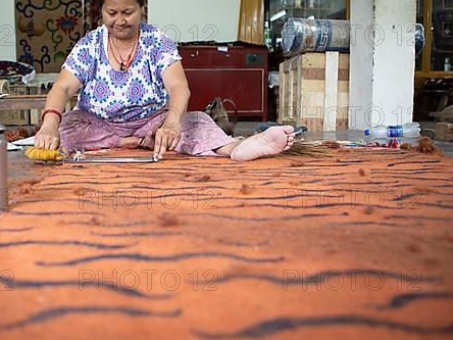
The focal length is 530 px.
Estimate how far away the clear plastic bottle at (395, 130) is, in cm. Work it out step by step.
Edge pixels: (364, 130), (420, 130)
Physical size across the line of sight ~ 39.2 cm
Size in the image = 420 - 364 = 56 px
Distance = focal length * physical size / size in the image = 530 * 39.2 / 56 = 371.0 cm
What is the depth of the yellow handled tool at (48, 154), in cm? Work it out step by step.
Edge pixels: (24, 152), (65, 157)
Physical size across the line of sight ~ 14.6 cm
Size in the image = sqrt((65 - 24)**2 + (157 - 152)**2) = 41 px
Distance = focal length * physical size / size in the image = 530 * 14.6 / 41 = 188.7 cm
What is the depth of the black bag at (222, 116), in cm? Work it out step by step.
Edge pixels: (205, 106), (233, 135)
Physical size across the line of sight ~ 23.1 cm
Size in the image = sqrt((233 - 205)**2 + (135 - 106)**2) = 40 px
Distance = focal length * physical size / size in the image = 530 * 23.1 / 40 = 306.1 cm
